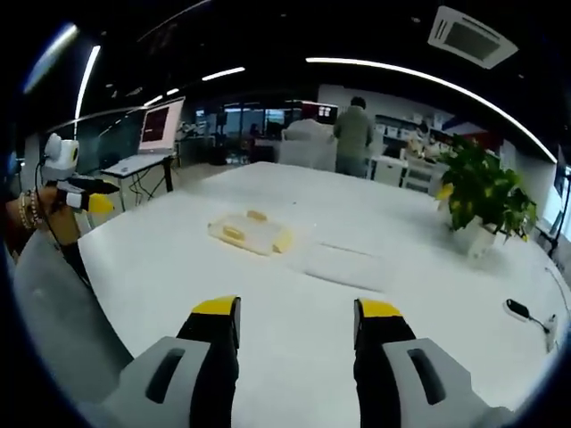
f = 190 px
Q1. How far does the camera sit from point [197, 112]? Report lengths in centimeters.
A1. about 454.7 cm

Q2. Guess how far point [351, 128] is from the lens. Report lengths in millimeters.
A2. about 2132 mm

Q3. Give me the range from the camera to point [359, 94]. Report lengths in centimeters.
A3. about 418.5 cm

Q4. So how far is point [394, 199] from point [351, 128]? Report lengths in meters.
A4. about 1.722 m

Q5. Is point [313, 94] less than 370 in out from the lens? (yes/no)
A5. yes

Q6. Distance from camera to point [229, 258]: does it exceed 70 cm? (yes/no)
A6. no

